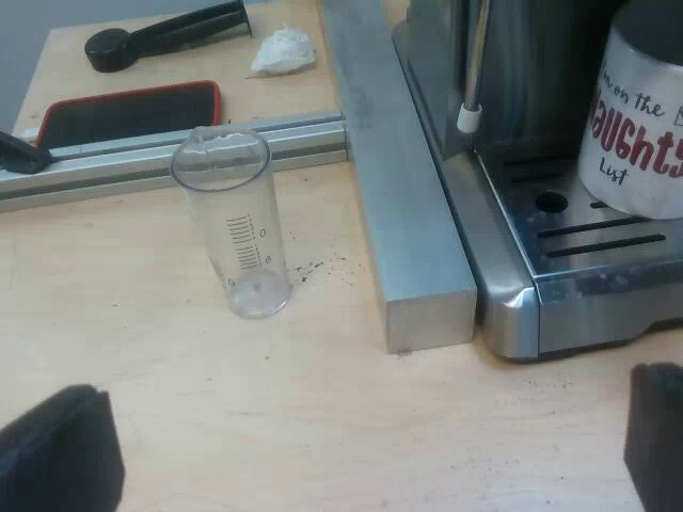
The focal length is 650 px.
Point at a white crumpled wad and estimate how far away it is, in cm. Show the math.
Position in the image: (284, 48)
Opposite edges: (256, 53), (314, 48)
Size in pixels = √((314 - 256)² + (53 - 48)²) = 58 px
Actual size ≈ 5.2 cm
Distance from the camera = focal length · actual size / size in pixels = 650 · 5.2 / 58 = 58.3 cm
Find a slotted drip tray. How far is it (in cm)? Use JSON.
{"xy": [598, 244], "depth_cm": 35.6}
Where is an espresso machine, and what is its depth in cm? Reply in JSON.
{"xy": [512, 64], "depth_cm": 37.4}
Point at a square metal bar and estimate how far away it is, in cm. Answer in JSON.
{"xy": [400, 213], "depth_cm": 39.0}
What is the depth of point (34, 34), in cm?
88.4
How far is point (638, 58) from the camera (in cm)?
31.0
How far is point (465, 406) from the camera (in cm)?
35.6
